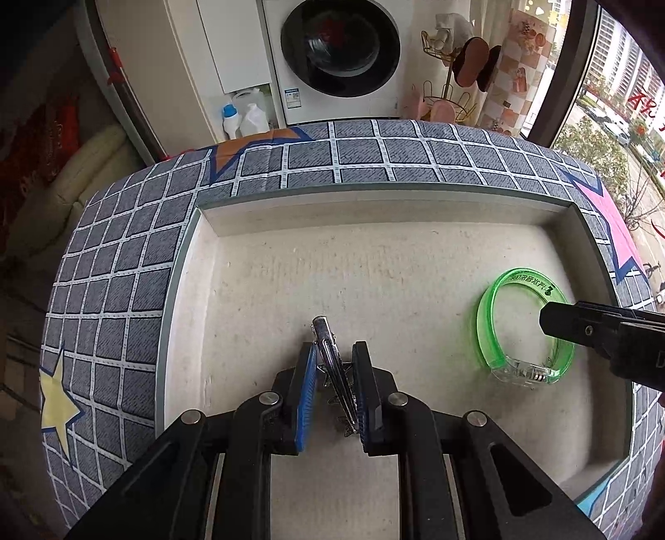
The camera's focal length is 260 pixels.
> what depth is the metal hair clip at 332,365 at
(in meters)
0.116 meters from the camera.
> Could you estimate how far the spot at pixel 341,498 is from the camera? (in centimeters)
Its depth is about 9.7 centimeters.
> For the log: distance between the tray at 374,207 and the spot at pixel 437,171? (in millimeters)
They're about 85 millimeters apart.
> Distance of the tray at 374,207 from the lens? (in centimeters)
The camera is 15.3 centimeters from the tray at 374,207.
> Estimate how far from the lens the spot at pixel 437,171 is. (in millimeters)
Roughly 189 millimeters from the viewpoint.
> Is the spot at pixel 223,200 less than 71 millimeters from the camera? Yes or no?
No.
